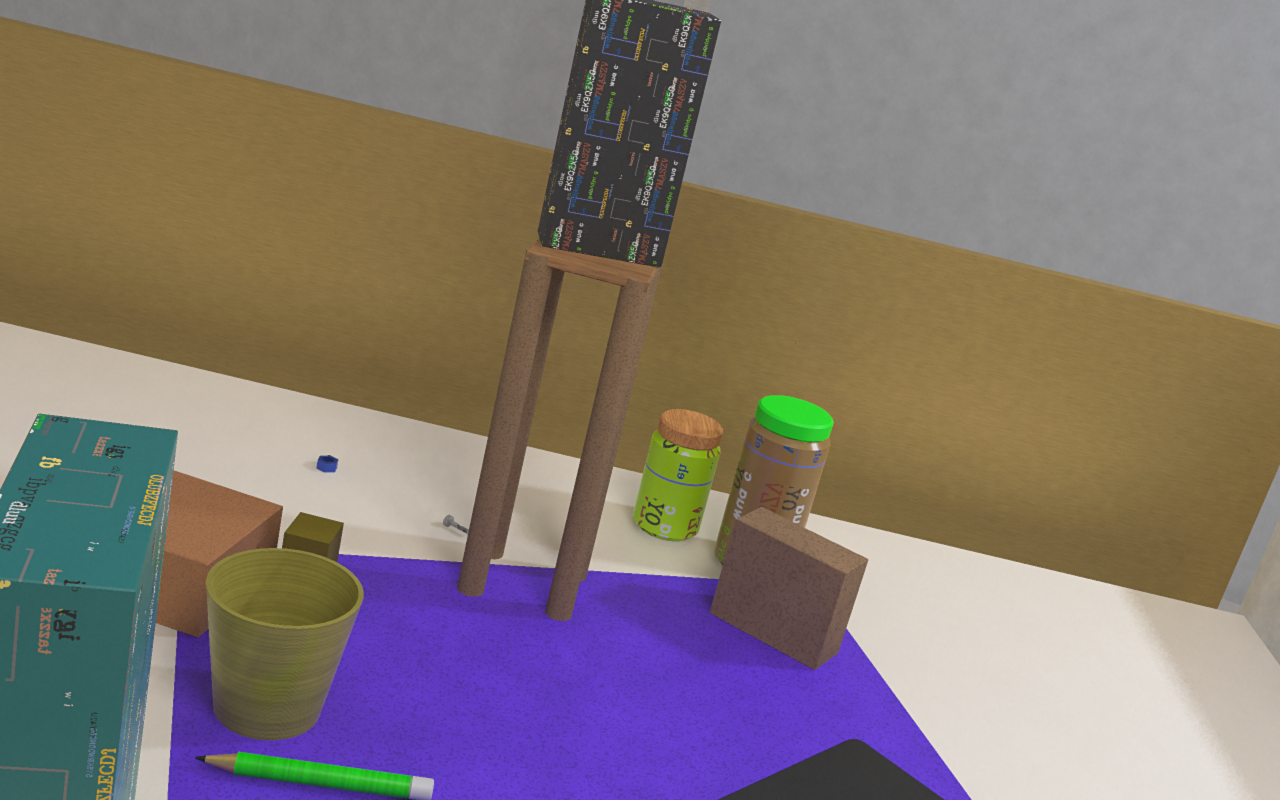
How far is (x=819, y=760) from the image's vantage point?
89.5 centimetres

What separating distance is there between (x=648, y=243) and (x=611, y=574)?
29.0 centimetres

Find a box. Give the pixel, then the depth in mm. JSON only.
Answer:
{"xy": [788, 587], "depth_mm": 1025}

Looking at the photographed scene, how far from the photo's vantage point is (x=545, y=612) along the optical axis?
1.01 metres

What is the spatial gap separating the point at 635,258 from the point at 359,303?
0.48 m

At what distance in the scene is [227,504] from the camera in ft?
3.09

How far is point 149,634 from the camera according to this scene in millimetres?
657

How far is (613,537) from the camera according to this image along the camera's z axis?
1.16m

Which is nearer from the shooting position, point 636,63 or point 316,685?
point 316,685

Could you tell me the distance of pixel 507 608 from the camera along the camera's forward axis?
39.65 inches

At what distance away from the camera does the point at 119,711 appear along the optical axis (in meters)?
0.54

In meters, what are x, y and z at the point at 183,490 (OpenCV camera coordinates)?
(-0.318, 0.063, 0.946)

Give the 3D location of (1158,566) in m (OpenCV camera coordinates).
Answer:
(0.532, 0.171, 1.394)

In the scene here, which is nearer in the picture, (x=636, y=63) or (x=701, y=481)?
(x=636, y=63)

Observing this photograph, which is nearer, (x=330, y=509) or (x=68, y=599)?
(x=68, y=599)

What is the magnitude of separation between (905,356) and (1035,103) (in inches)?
86.02

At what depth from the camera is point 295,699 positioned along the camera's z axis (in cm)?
79.5

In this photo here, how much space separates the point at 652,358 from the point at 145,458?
2.514ft
